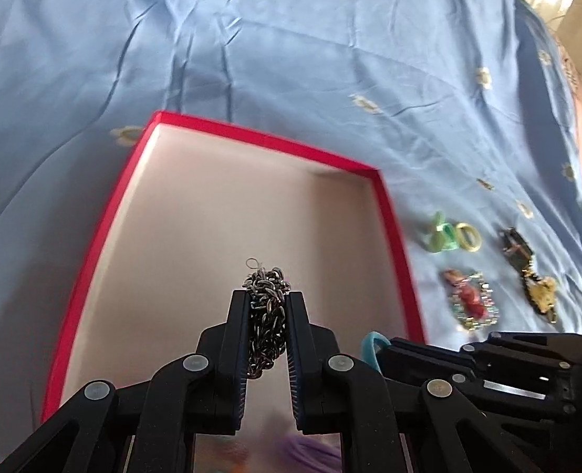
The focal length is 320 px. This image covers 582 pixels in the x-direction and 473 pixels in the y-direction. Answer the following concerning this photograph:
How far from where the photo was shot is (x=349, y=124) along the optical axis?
37.2 cm

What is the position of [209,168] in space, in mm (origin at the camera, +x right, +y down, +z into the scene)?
(-67, -56, 259)

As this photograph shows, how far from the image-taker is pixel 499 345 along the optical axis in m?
0.152

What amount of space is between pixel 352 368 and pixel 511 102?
78.0 cm

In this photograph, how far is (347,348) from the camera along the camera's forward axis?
207 mm

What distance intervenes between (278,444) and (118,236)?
162mm

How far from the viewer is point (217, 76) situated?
0.343m

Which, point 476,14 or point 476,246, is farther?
point 476,14

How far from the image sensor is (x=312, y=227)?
26.2 centimetres

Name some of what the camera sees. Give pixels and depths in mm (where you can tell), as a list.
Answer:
- blue flowered sheet (71, 30): 280 mm
- red box (391, 215): 269 mm
- bunched silver chain (266, 318)

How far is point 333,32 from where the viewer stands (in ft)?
1.410

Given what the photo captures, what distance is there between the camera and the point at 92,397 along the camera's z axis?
6.1cm

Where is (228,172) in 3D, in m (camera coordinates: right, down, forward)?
(-0.052, -0.054, 0.264)

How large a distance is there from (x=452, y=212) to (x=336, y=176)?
153 mm

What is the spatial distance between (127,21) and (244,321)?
16.30 inches

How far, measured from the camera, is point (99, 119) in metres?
0.262

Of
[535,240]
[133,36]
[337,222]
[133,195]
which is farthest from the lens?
[535,240]

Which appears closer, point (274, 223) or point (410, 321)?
point (410, 321)
